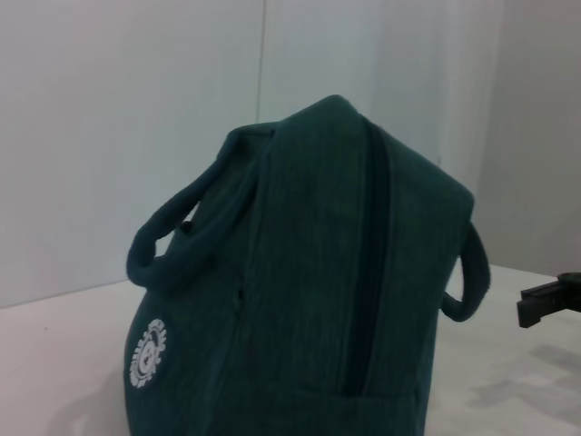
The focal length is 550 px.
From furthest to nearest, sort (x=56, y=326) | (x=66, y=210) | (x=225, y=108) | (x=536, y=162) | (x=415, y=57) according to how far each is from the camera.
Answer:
1. (x=536, y=162)
2. (x=415, y=57)
3. (x=225, y=108)
4. (x=66, y=210)
5. (x=56, y=326)

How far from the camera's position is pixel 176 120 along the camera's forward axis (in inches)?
24.60

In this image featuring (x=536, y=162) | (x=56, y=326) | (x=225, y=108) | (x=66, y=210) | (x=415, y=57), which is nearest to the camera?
(x=56, y=326)

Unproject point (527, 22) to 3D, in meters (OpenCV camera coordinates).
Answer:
(0.570, -0.465, 1.310)

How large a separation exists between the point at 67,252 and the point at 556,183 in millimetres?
1132

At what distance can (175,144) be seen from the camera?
0.63m

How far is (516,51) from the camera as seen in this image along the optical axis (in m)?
1.33

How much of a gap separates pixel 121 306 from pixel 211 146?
0.25 m

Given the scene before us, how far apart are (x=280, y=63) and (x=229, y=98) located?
0.11m

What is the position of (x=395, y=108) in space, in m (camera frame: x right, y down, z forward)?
(0.204, -0.206, 1.022)

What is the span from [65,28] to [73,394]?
0.33 m

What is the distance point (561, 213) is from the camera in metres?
1.29

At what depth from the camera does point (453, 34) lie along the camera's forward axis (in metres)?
1.15

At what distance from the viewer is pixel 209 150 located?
0.67 metres

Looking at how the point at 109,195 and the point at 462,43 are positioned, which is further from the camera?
the point at 462,43

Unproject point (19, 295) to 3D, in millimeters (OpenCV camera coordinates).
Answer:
(-242, 69, 510)

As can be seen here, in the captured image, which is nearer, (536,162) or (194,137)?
(194,137)

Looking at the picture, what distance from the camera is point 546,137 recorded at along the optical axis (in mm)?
1304

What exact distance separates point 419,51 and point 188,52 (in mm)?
579

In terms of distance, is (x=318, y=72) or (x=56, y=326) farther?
(x=318, y=72)

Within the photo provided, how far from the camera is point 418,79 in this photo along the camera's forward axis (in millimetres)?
1067

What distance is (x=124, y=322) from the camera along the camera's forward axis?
45.2 centimetres

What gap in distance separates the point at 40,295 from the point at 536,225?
3.786 feet
